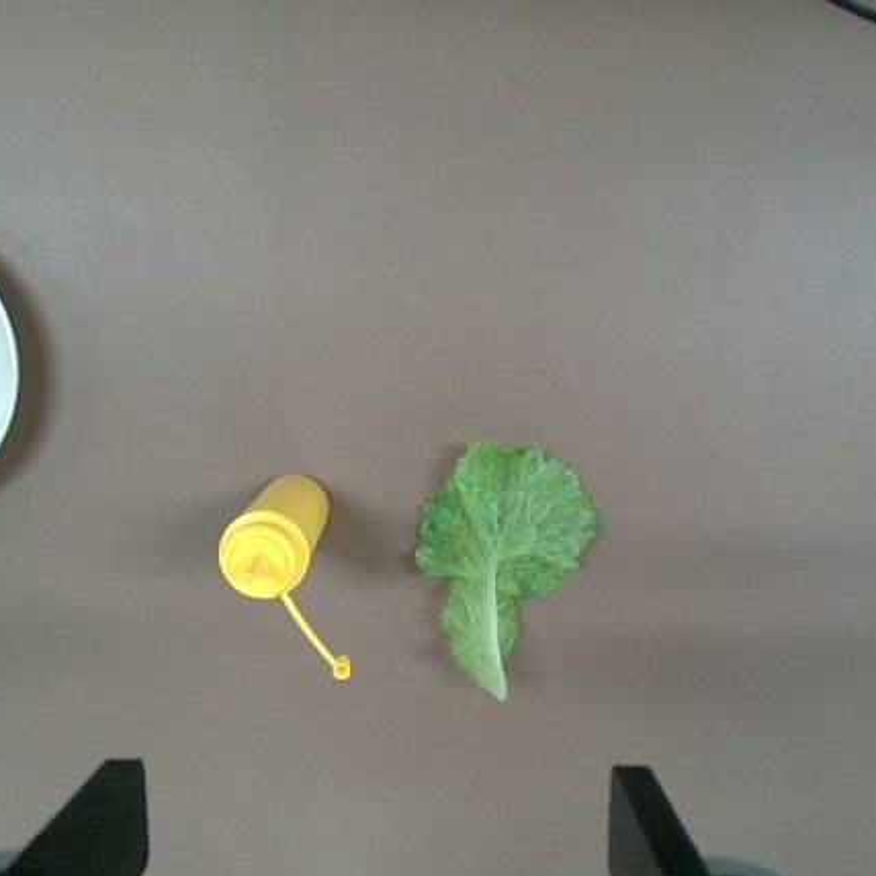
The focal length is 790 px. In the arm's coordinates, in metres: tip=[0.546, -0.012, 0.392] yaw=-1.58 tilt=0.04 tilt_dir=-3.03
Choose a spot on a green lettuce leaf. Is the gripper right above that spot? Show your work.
Green lettuce leaf: pixel (510, 527)
Spot straight below the gripper: (413, 494)
Offset right in the image ≈ 0.066 m
Offset up in the image ≈ -0.021 m
Image right, in the arm's axes = (cos(yaw), sin(yaw)) = (cos(-1.58), sin(-1.58)) = (-0.009, -1.000)
Image up, in the arm's axes = (-sin(yaw), cos(yaw)) = (1.000, -0.009)
Move = offset right · image right + offset up · image up = 0.066 · (-0.009, -1.000) + (-0.021) · (1.000, -0.009) = (-0.022, -0.066) m
New position = tip + move = (0.546, -0.012) + (-0.022, -0.066) = (0.524, -0.078) m
Distance to move = √((-0.022)² + (-0.066)²) = 0.070 m
Lined up (within 0.02 m)? 0.070 ≥ 0.02, so no
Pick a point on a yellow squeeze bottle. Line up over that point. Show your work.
Yellow squeeze bottle: pixel (271, 541)
Spot straight below the gripper: (413, 494)
Offset right in the image ≈ -0.071 m
Offset up in the image ≈ -0.001 m
Image right, in the arm's axes = (cos(yaw), sin(yaw)) = (cos(-1.58), sin(-1.58)) = (-0.009, -1.000)
Image up, in the arm's axes = (-sin(yaw), cos(yaw)) = (1.000, -0.009)
Move = offset right · image right + offset up · image up = -0.071 · (-0.009, -1.000) + (-0.001) · (1.000, -0.009) = (0.000, 0.071) m
New position = tip + move = (0.546, -0.012) + (0.000, 0.071) = (0.546, 0.059) m
Distance to move = √(0.000² + 0.071²) = 0.071 m
Already lined up (within 0.02 m)? 0.071 ≥ 0.02, so no
